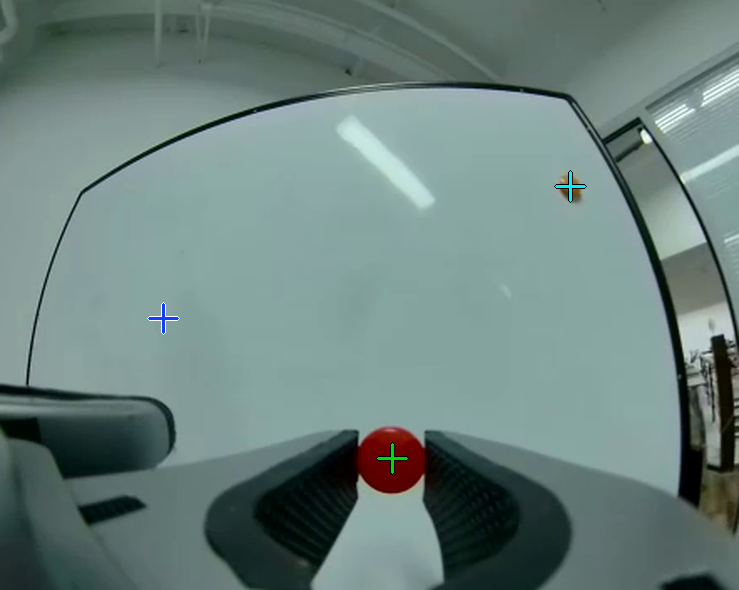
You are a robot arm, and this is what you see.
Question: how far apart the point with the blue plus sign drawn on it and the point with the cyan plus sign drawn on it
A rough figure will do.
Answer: Somewhere around 53 centimeters.

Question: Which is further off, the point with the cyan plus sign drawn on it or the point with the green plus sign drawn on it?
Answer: The point with the cyan plus sign drawn on it, it's more distant.

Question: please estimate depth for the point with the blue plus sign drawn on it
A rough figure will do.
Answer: I'd say 27 centimeters.

